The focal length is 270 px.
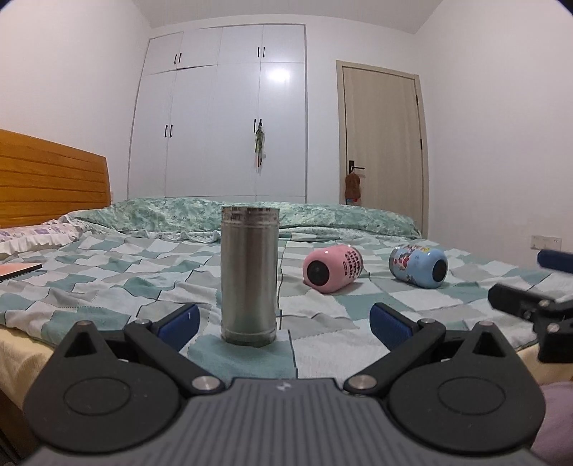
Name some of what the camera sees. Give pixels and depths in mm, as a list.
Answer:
- blue cartoon-print cup (418, 266): 455 mm
- tall stainless-steel cup (249, 274): 256 mm
- bed (107, 272): 516 mm
- pink cup (333, 269): 436 mm

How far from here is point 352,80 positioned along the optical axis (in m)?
2.178

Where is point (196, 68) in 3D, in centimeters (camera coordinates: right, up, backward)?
(-86.3, 166.9, -212.3)

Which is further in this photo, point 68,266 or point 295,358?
point 68,266

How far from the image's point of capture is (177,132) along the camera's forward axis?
218.8 cm

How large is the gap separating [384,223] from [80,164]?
195.5 centimetres

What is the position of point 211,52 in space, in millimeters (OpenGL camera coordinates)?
(-735, 1856, -2107)

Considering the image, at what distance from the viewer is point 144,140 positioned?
218.3 cm

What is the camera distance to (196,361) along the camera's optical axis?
0.662 feet

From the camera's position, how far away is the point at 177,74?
2121 millimetres

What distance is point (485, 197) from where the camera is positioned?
1534mm

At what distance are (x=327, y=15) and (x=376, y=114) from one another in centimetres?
128.6

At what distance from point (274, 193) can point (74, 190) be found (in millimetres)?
1596

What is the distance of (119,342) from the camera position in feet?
0.261

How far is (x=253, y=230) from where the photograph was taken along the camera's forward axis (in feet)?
0.830

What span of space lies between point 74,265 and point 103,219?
2.141ft

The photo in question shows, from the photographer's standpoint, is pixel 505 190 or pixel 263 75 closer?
pixel 505 190

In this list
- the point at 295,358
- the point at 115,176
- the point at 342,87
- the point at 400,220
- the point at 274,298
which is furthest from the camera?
the point at 342,87
